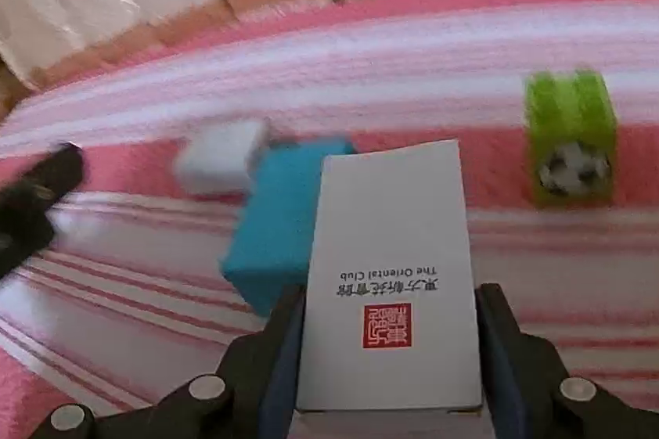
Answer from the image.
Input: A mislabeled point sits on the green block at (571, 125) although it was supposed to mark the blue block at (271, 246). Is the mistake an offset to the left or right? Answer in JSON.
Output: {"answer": "right"}
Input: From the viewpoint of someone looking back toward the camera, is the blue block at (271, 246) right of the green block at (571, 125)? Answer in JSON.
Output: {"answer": "yes"}
